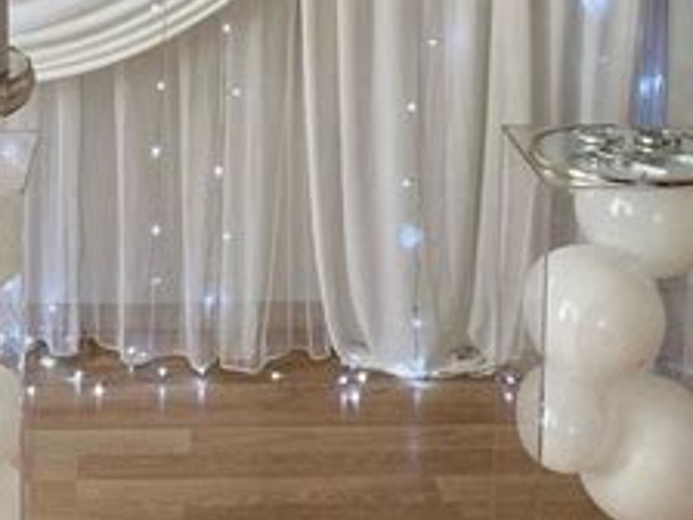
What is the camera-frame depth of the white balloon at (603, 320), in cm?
302.5
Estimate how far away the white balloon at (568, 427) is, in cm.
308.6
